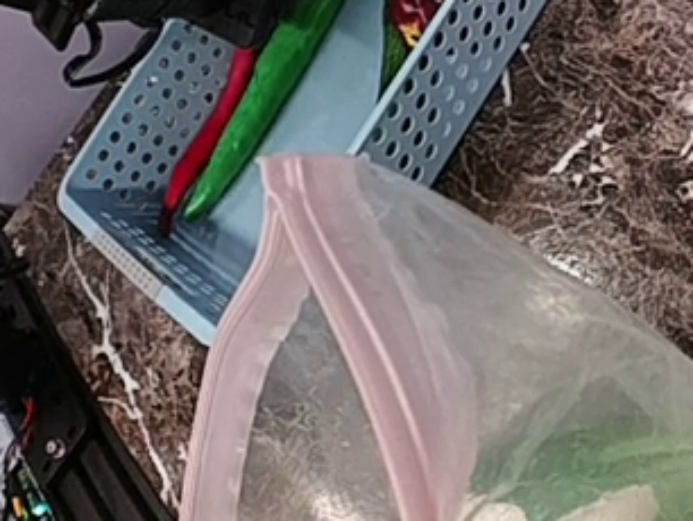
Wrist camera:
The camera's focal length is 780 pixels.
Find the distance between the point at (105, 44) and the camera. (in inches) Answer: 26.6 inches
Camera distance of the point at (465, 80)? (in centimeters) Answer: 41.4 centimeters
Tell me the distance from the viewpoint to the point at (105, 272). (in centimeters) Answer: 57.0 centimeters
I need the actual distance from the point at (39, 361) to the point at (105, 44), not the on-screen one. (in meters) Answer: 0.298 meters
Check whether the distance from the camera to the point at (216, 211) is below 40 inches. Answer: Yep
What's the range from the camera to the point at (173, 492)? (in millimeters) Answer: 461 millimeters
